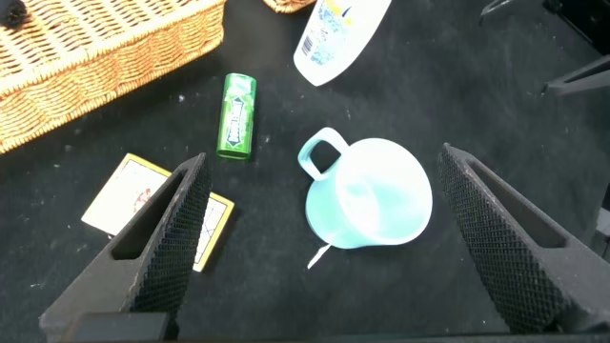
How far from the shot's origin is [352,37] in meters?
0.275

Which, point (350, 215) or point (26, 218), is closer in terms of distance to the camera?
point (350, 215)

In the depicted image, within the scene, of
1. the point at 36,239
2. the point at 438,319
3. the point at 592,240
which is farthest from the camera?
the point at 592,240

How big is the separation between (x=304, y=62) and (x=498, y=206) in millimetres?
277

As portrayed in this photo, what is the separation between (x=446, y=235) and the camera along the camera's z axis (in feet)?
1.090

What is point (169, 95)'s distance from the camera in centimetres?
29.3

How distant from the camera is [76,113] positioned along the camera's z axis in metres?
0.260

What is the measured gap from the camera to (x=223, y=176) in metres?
0.283

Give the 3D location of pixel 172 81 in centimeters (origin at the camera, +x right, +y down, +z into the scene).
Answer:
(-12.2, -8.6, 29.8)

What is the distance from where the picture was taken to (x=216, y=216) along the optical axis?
25.5 cm

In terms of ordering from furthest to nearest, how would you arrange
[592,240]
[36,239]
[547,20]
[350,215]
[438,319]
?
[547,20], [592,240], [438,319], [36,239], [350,215]

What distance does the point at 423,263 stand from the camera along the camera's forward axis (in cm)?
31.3

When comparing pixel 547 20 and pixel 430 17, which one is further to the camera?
pixel 547 20

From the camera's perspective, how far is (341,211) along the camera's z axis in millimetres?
213

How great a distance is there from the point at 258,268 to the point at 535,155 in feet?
1.317

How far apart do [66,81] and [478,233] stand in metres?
0.278

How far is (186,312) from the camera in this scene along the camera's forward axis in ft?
0.788

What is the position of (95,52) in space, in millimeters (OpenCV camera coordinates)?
(-147, -85, 221)

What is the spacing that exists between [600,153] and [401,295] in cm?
42.0

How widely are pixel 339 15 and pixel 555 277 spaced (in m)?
0.253

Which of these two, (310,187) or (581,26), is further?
(581,26)

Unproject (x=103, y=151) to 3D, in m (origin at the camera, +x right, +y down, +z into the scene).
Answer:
(-0.167, -0.017, 0.261)

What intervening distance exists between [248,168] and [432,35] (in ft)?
1.086
